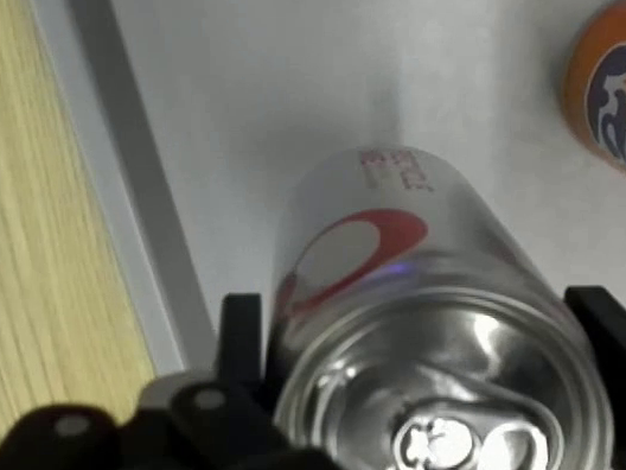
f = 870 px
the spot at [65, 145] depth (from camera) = 274 millimeters
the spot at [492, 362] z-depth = 138 millimeters
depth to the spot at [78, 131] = 255 millimeters
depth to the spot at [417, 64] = 271 millimeters
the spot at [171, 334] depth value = 279 millimeters
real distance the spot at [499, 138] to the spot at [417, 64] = 36 millimeters
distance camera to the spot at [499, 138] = 281 millimeters
